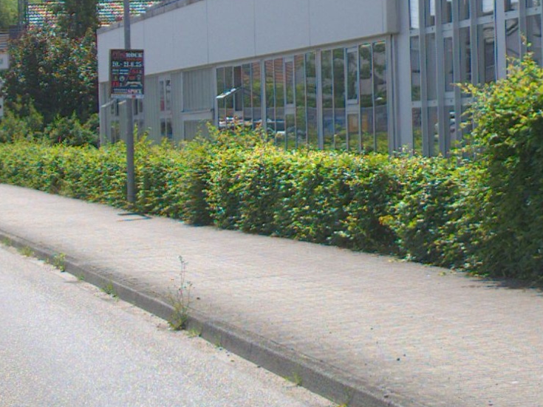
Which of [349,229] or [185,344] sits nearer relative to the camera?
[185,344]

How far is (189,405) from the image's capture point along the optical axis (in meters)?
14.4

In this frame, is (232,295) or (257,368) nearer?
(257,368)

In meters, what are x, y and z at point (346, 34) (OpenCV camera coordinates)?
(1.25, -2.80, 42.13)

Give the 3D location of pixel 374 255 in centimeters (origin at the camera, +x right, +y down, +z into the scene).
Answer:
(105, 53, 2588)

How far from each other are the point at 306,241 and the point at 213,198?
7.41m

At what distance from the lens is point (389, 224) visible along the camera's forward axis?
26.8 m

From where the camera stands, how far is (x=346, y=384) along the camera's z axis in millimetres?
14608

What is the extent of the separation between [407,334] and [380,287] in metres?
4.53

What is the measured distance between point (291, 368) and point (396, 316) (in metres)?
2.58

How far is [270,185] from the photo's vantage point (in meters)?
33.7

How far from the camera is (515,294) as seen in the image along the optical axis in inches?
788

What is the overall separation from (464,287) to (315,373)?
5.66m

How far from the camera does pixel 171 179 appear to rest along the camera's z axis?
43.9 m

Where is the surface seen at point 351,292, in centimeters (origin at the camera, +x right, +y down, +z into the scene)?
(67, 74, 2128)

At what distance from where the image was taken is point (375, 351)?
630 inches

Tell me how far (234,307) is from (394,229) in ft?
21.3

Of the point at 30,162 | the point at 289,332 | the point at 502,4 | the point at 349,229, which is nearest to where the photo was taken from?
the point at 289,332

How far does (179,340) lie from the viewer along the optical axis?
62.9ft

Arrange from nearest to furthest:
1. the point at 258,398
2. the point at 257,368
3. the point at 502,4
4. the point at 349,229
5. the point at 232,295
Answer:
the point at 258,398 < the point at 257,368 < the point at 232,295 < the point at 349,229 < the point at 502,4

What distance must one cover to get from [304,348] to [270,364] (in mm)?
357

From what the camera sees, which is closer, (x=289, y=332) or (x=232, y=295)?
(x=289, y=332)

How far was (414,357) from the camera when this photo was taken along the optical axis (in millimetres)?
15510
